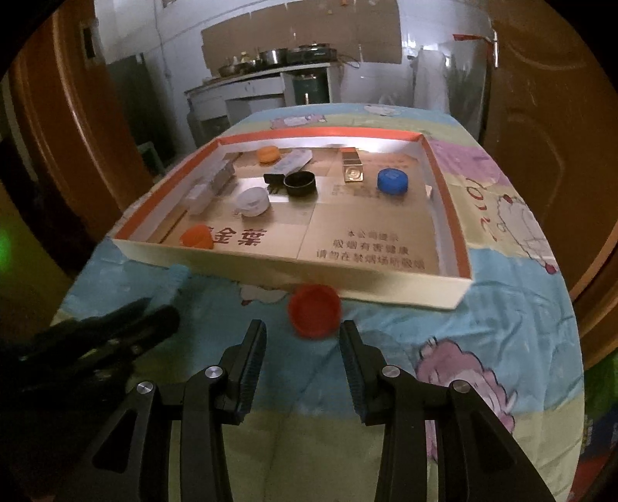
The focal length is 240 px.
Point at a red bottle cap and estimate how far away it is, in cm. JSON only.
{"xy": [315, 311], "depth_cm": 13.6}
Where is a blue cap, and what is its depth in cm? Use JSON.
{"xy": [393, 180], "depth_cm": 19.7}
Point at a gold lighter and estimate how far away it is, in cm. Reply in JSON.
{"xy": [352, 166], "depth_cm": 21.1}
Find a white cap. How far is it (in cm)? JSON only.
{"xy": [253, 201], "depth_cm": 21.2}
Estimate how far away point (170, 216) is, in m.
0.239
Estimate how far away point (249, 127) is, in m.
0.448
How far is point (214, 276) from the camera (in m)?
0.171
